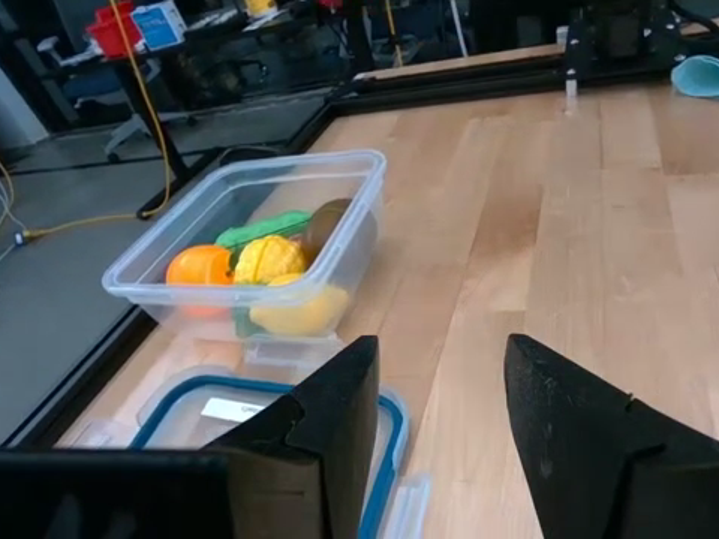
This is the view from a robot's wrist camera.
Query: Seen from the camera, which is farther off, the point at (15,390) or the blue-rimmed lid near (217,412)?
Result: The point at (15,390).
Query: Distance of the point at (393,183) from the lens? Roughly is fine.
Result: Roughly 48 cm.
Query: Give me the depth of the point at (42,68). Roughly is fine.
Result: Roughly 387 cm.
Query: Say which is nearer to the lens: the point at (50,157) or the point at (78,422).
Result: The point at (78,422).
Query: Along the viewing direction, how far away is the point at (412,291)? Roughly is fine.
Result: Roughly 34 cm.
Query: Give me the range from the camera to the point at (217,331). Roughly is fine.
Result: Roughly 35 cm.
